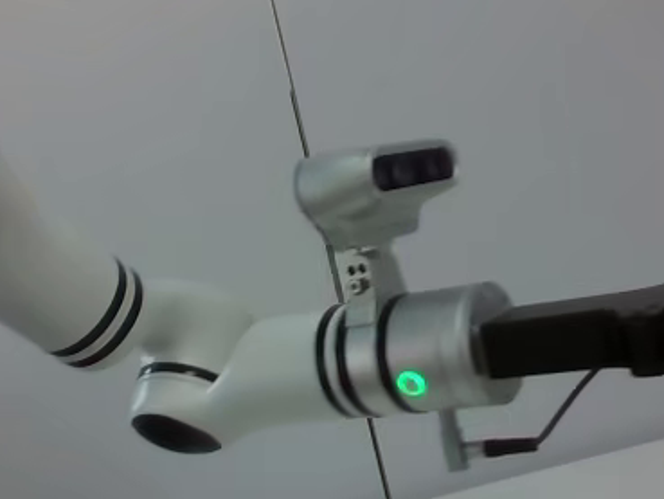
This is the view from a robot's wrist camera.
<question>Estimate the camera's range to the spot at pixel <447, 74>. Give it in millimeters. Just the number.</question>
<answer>846</answer>
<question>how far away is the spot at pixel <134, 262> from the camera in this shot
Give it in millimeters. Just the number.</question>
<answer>831</answer>
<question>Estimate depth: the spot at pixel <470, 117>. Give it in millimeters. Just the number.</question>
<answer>850</answer>
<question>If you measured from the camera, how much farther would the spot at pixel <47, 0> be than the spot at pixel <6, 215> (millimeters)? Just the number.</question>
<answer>317</answer>
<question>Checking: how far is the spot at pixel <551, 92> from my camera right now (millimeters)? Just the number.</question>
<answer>855</answer>
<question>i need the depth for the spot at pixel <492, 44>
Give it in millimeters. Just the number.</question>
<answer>848</answer>
